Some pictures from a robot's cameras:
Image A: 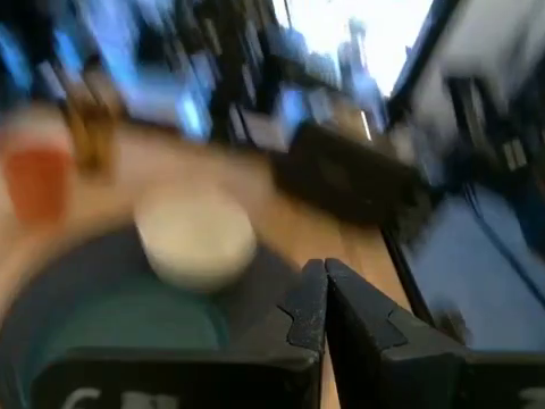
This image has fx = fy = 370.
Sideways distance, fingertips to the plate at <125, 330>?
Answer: 192 mm left
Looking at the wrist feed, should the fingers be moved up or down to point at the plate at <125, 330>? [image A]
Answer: down
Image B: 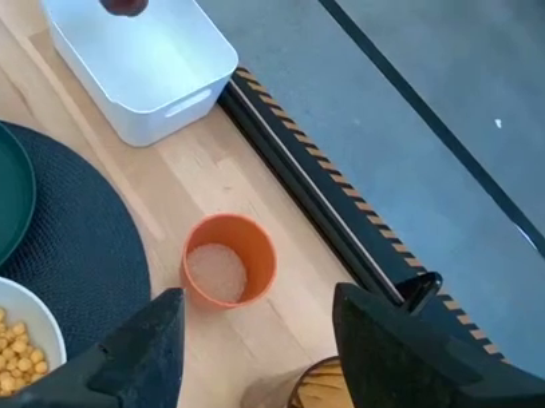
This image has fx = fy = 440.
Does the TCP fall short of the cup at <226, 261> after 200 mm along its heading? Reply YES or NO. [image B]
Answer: YES
